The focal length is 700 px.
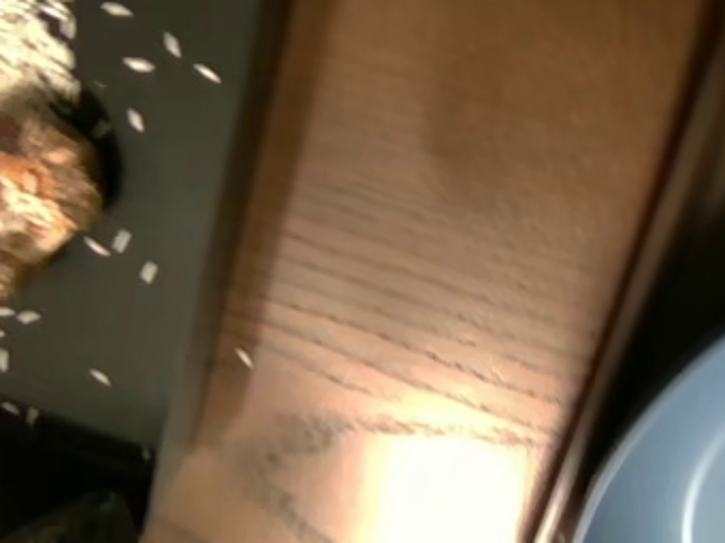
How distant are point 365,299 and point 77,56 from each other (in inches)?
4.23

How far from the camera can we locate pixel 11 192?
0.207 m

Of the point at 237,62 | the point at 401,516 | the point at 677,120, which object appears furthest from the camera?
the point at 401,516

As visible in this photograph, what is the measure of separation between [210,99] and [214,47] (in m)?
0.014

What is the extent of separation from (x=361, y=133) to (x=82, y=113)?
8.2cm

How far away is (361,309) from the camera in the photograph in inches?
8.42

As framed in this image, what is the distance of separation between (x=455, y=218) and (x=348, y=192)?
32 millimetres

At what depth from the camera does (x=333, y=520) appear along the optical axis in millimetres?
232

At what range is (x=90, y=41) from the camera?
0.209m

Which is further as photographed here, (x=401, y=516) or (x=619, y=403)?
(x=401, y=516)

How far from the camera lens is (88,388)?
0.236m

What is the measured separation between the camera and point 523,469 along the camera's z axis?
0.214 meters

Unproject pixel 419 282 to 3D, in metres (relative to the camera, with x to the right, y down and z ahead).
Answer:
(0.018, 0.003, 0.208)

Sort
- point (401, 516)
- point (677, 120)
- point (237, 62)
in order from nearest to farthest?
point (677, 120) → point (237, 62) → point (401, 516)

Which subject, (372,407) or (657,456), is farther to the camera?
(372,407)

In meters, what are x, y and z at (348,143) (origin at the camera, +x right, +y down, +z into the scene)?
(-0.003, -0.037, 0.203)

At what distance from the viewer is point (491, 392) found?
0.692 feet

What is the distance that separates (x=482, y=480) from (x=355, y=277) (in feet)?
0.252

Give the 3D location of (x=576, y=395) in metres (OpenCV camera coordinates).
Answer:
(0.066, 0.038, 0.205)

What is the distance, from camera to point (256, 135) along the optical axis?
20.8 cm

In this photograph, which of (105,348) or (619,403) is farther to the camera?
(105,348)

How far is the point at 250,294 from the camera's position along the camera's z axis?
8.67 inches

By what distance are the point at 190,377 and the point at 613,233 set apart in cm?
13.8
